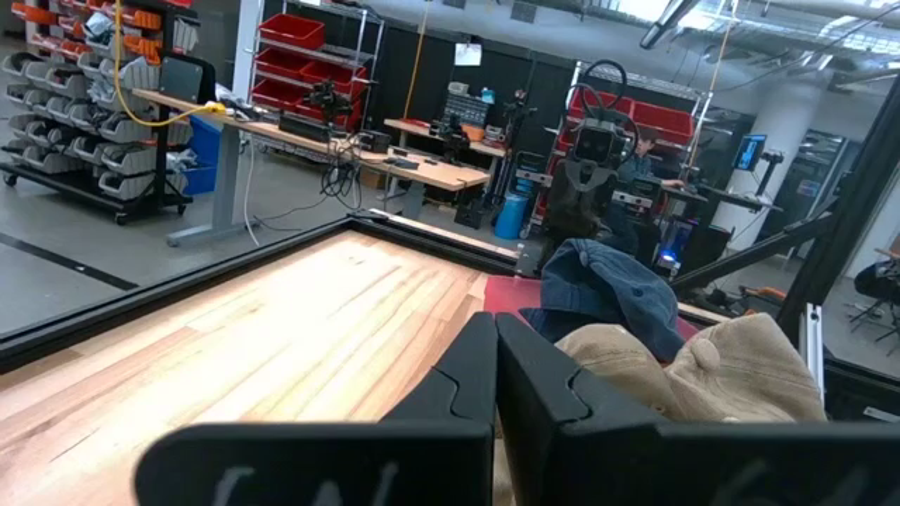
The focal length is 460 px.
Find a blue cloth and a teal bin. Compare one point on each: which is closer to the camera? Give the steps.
Blue cloth: pixel (601, 288), depth ≈ 48.8 cm
Teal bin: pixel (508, 229), depth ≈ 452.3 cm
Comparison: 48.8 < 452.3
Closer: blue cloth
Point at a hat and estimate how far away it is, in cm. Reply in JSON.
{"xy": [736, 378], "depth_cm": 28.2}
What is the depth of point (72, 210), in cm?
269.1
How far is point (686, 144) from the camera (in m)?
4.307
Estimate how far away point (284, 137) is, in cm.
216.4
